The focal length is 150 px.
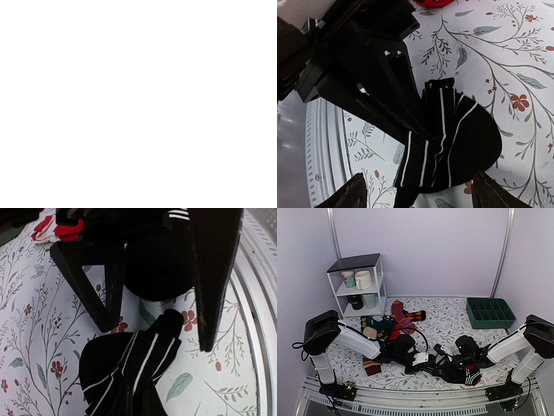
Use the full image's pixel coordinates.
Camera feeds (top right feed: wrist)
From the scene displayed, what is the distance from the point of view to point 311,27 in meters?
0.07

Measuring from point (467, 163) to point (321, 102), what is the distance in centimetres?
27.1

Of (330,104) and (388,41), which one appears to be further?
(330,104)

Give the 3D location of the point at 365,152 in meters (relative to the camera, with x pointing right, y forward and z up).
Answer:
(-0.055, 0.160, -0.054)

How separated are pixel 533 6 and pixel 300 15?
0.22m

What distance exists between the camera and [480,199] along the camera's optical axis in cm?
7.9

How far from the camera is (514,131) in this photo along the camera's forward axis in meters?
0.10

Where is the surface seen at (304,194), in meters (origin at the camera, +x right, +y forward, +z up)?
(-0.199, 0.193, -0.163)

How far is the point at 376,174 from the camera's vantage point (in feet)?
0.47

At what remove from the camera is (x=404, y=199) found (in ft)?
0.28

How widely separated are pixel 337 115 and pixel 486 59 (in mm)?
210

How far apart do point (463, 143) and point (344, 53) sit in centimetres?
9.9

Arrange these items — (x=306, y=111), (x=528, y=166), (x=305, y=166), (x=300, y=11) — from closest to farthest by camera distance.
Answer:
(x=300, y=11) < (x=528, y=166) < (x=305, y=166) < (x=306, y=111)

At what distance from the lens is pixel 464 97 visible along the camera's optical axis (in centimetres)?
12.3

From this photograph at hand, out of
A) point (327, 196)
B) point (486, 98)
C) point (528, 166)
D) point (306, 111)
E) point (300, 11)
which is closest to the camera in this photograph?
point (300, 11)

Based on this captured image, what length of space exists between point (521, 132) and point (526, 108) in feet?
0.07

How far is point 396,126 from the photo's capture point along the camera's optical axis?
10.1 centimetres

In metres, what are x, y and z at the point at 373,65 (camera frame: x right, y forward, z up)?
(-0.021, 0.074, 0.019)

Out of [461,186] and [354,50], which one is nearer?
[354,50]

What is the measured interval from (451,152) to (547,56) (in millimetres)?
122

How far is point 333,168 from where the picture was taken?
0.18 meters

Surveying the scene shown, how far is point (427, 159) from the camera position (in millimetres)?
90

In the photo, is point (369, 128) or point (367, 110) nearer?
point (367, 110)
